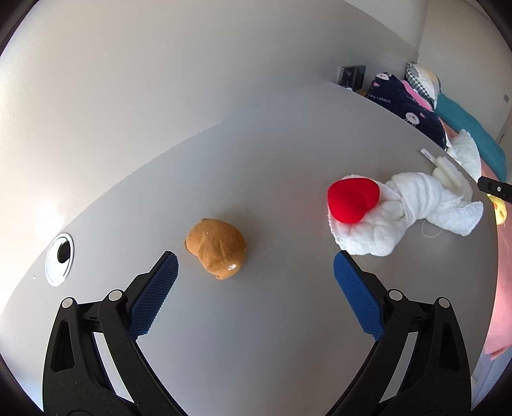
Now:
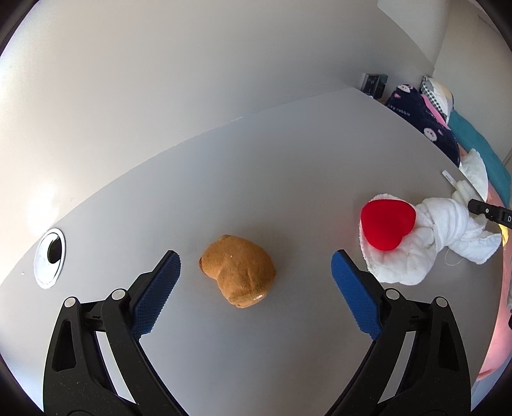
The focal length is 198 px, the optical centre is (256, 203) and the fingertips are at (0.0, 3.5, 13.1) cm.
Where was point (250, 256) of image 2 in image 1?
[222, 231]
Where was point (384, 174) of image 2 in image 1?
[356, 158]
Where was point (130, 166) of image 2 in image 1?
[128, 172]
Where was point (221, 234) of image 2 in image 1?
[201, 218]
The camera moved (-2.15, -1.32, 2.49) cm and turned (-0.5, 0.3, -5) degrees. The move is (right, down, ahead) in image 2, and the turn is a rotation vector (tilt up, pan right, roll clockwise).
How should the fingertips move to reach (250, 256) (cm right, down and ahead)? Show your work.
In image 1: (222, 231)
Lens distortion: small
With the camera's turn undone = (222, 231) rotated by (0.5, -0.3, 5) degrees = (219, 226)
Shift in x = 219 - 250 = -31 px
Pixels from centre = 219 - 256 = -37 px
Depth = (focal length * move right - pixels from centre * move ahead) / shift = (198 * (-2.15) - (-37) * 2.49) / (-31) = (-425.7 - (-92.13)) / (-31) = -333.57 / (-31) = 10.8 cm
Right of the camera = (x - centre x) * depth / focal length = (250 - 256) * 10.8 / 198 = -0.3 cm
Down from the camera = (y - centre y) * depth / focal length = (256 - 203) * 10.8 / 198 = 2.9 cm
From the fingertips = (right, down, depth) - fingertips = (-0.3, 2.9, 10.8) - (0.0, 3.5, 13.1) = (-0.3, -0.6, -2.3) cm
Would closing now pinch that exact spot? maybe
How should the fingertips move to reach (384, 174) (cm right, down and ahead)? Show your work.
In image 1: (356, 158)
Lens distortion: too large to triangulate
Depth ≈ 19.4 cm
Right of the camera ≈ 14.9 cm
Down from the camera ≈ -3.4 cm
From the fingertips = (right, down, depth) - fingertips = (14.9, -3.4, 19.4) - (0.0, 3.5, 13.1) = (14.9, -6.9, 6.3) cm
Would closing now pinch that exact spot? no
